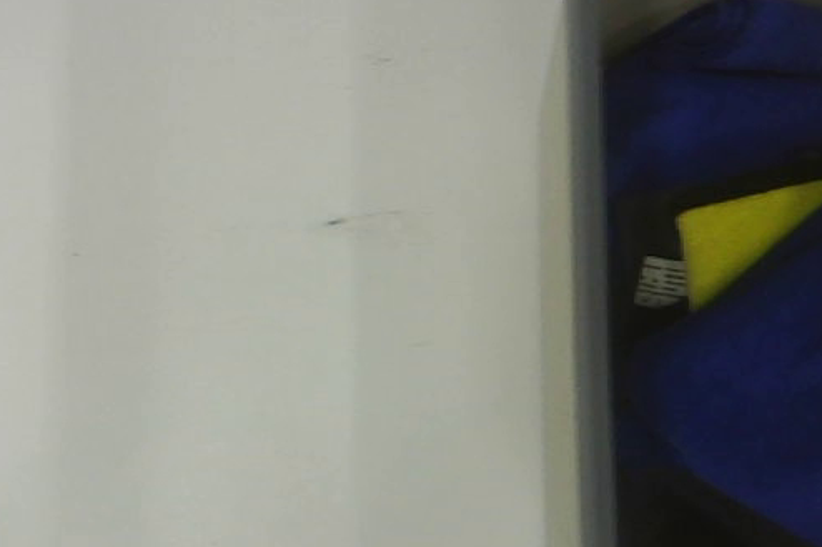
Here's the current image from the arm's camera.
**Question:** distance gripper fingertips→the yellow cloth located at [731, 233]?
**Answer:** Approximately 28.0 centimeters.

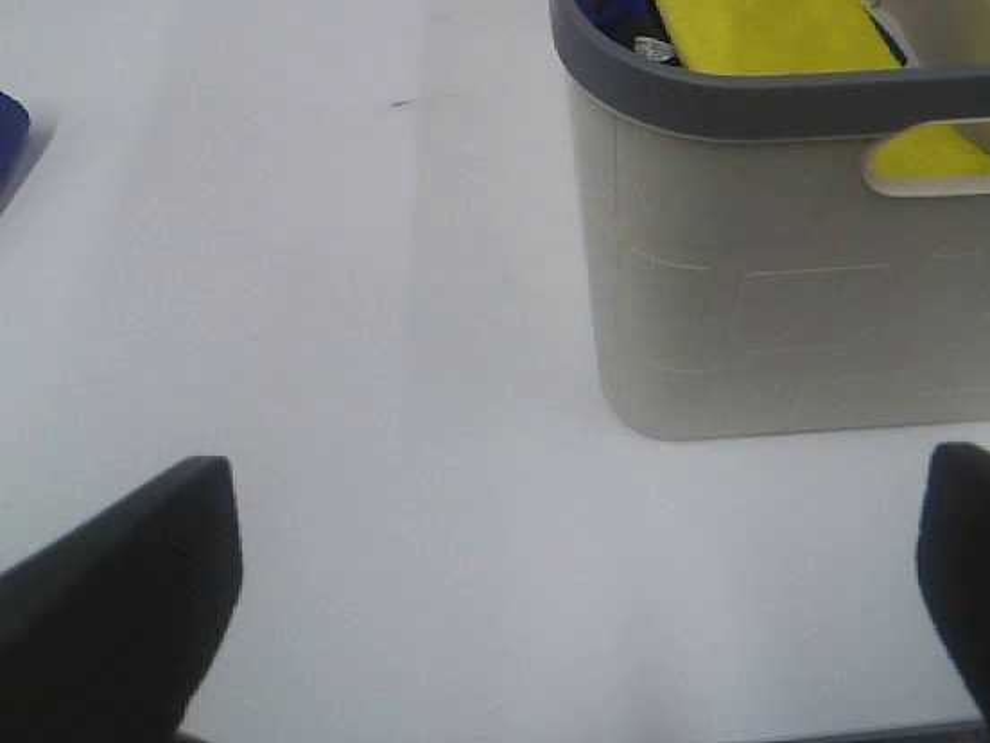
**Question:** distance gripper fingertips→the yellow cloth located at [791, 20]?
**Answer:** Approximately 41.3 centimeters.

